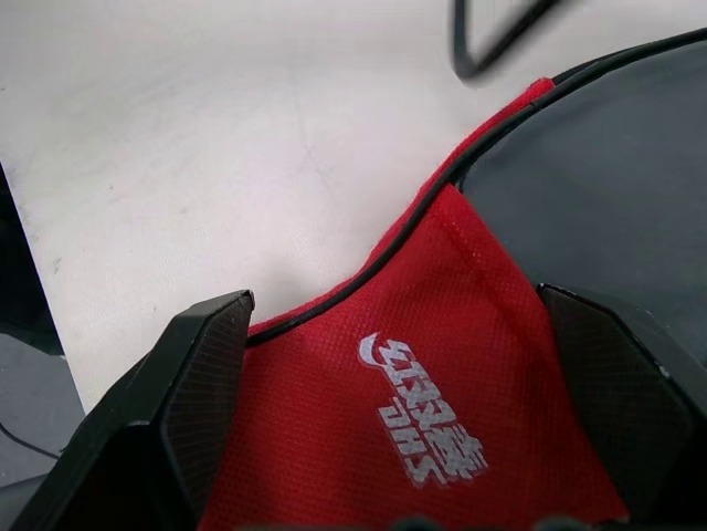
Give me the depth of the point at column 630, row 511. Use a full sentence.

The distance from the camera to the point at column 630, row 511 is 69 mm.

Is the point at column 284, row 332 or the point at column 129, row 249 the nearer one? Use a full sentence.

In the comparison between the point at column 284, row 332 and the point at column 129, row 249, the closer to the camera is the point at column 284, row 332.

Estimate, in the real 3D scene, the distance from the point at column 630, row 511 to the point at column 129, row 249. Use a full sentence.

Measured point to point, the point at column 630, row 511 and the point at column 129, row 249 are 155 mm apart.

Quick one: depth of the point at column 214, row 441? Use a full sentence.

The estimated depth of the point at column 214, row 441 from the camera is 74 mm.

Tell me the distance between the camera and the point at column 630, row 69. Use a full sentence.

From the viewpoint of this photo, the point at column 630, row 69 is 139 mm away.

